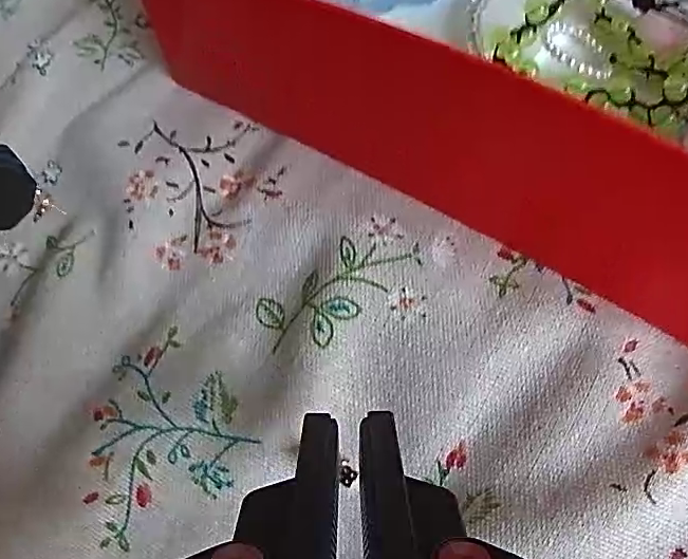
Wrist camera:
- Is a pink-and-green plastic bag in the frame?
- no
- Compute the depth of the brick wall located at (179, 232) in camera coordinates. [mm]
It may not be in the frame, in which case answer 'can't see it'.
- can't see it
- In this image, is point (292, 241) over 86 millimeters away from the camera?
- yes
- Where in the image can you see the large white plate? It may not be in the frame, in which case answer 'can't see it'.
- can't see it
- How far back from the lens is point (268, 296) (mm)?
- ~166 millimeters
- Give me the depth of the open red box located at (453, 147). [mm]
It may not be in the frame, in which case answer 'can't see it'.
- ~140 millimeters
